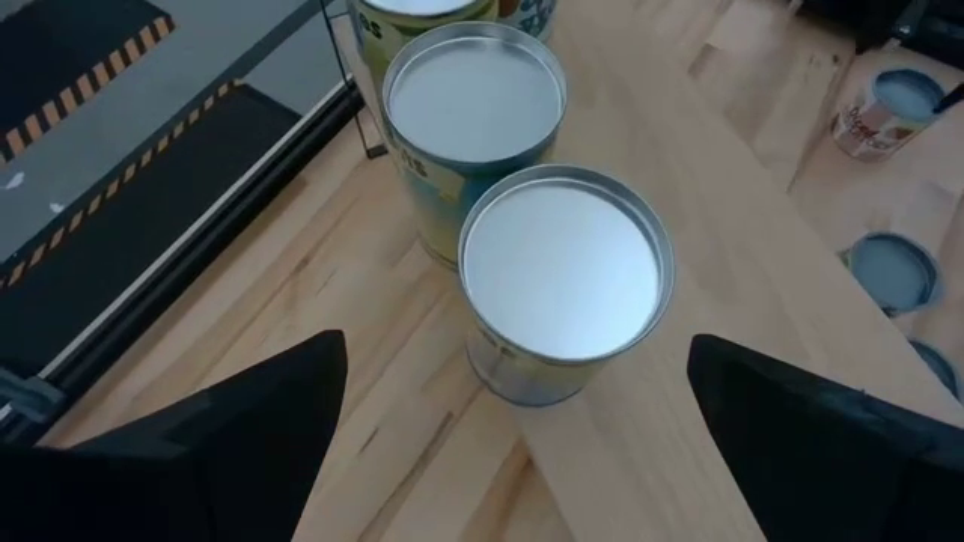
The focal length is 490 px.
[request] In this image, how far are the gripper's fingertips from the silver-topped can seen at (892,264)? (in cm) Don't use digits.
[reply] forty centimetres
